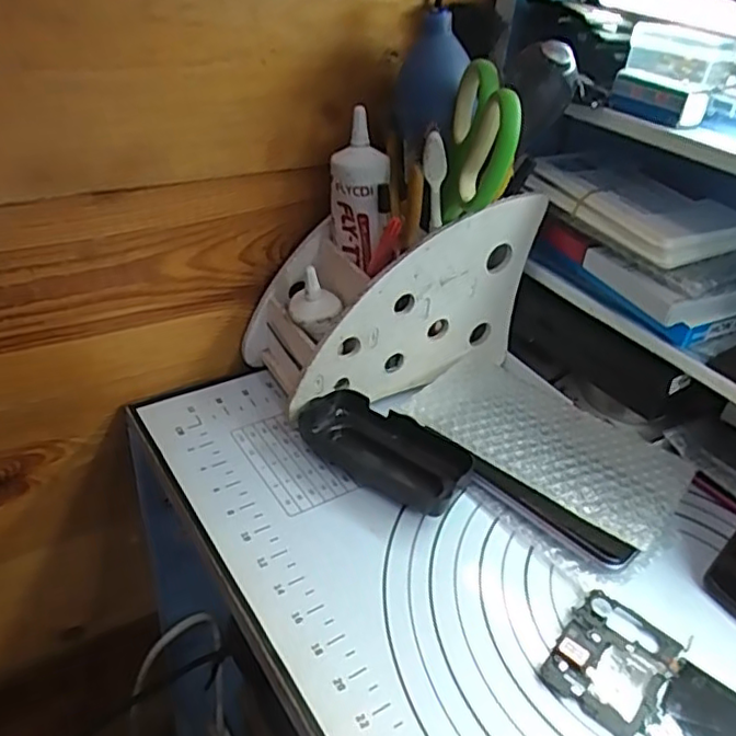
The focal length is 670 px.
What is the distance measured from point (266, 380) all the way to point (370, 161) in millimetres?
172

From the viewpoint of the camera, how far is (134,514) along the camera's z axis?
0.510 metres

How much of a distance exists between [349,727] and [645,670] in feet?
0.483

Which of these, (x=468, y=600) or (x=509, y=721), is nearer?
(x=509, y=721)

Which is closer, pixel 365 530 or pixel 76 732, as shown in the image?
pixel 365 530

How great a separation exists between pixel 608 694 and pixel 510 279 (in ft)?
0.868

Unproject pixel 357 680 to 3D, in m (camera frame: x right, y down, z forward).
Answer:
(-0.005, 0.147, 0.314)

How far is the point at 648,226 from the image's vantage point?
0.390 m

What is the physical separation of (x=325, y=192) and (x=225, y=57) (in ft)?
0.355

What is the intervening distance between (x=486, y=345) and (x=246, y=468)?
0.198 metres

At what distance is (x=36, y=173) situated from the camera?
1.112ft

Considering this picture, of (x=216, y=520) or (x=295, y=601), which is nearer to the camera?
(x=295, y=601)

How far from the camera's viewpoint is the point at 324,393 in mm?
439

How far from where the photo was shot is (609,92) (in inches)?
15.47

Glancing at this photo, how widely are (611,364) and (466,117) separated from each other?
0.682 ft

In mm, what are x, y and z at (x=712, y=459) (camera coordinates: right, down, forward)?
(219, 58, 425)

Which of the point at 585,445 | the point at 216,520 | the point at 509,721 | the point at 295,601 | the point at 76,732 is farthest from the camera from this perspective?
the point at 76,732

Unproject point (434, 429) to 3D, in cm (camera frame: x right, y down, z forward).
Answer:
(4.2, 3.9, 42.7)

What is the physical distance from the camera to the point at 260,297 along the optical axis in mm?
464

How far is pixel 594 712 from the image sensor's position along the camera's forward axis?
1.018ft

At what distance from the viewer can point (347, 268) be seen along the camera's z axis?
0.445 m

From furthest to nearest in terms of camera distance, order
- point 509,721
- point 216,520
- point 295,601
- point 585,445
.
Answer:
point 585,445, point 216,520, point 295,601, point 509,721

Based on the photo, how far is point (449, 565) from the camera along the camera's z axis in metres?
0.373
